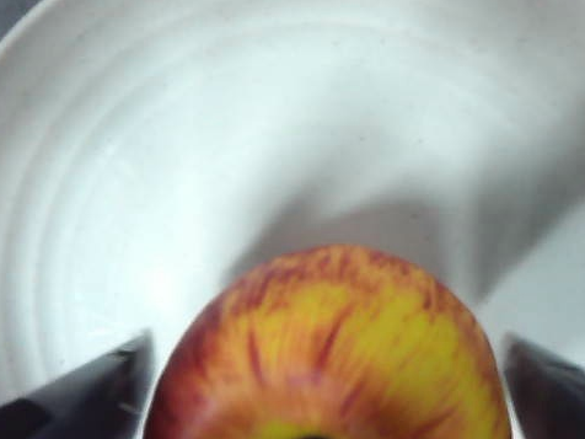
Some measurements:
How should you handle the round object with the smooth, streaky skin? Grip it gently but firmly around its sides so it doesn't roll away or get bruised.
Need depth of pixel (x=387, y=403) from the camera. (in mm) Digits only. 83
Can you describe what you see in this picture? A red and yellow apple sits on a white dish with a raised rim, with dark gripper fingers on either side of it and shadows falling across the dish.
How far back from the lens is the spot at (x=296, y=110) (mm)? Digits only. 138
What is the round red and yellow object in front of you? It looks like an apple.
